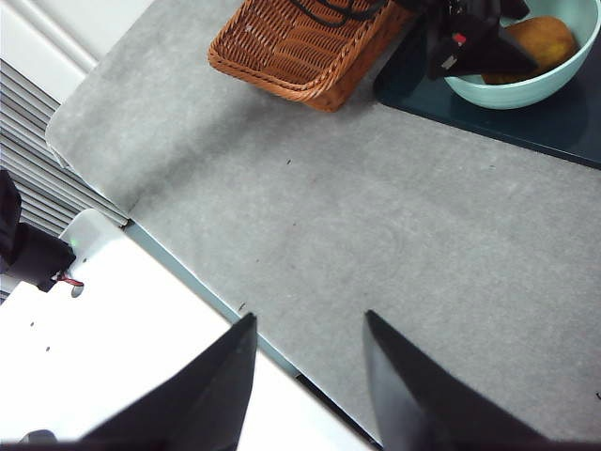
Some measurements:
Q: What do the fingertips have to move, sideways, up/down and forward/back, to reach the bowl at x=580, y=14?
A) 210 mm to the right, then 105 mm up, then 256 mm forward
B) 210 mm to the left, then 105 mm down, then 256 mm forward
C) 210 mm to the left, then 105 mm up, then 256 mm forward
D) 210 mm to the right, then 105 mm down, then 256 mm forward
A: A)
